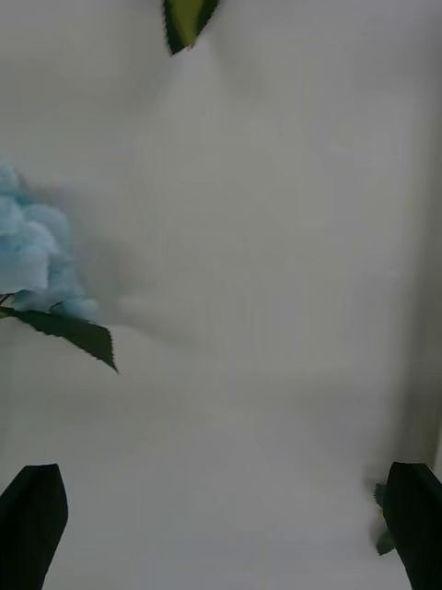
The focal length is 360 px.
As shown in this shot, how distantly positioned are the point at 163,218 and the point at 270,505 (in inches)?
9.81

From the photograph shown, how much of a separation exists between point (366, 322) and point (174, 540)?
0.258 metres

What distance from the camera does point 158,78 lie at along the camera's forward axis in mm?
197

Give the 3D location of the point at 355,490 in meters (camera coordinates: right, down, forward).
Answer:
(0.113, 0.158, 0.290)

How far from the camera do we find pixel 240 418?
27.2cm

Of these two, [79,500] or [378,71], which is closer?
[378,71]

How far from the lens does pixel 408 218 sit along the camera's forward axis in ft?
0.706

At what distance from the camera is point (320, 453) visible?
0.915ft

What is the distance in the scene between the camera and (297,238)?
223 millimetres

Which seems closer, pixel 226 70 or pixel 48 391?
pixel 226 70

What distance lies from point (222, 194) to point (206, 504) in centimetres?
25.3

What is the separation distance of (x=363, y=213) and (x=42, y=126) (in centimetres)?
19.5

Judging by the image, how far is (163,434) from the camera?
0.921ft

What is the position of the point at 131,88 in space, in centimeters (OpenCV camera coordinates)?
(-4.7, -11.5, 19.9)

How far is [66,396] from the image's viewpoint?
27.3cm

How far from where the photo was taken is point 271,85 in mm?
195

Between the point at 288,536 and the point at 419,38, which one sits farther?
the point at 288,536

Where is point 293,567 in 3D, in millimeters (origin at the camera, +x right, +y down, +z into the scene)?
(70, 247, 326)

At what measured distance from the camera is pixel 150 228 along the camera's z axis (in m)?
0.225

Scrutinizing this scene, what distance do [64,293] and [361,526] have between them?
1.002 feet

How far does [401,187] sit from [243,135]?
0.318ft
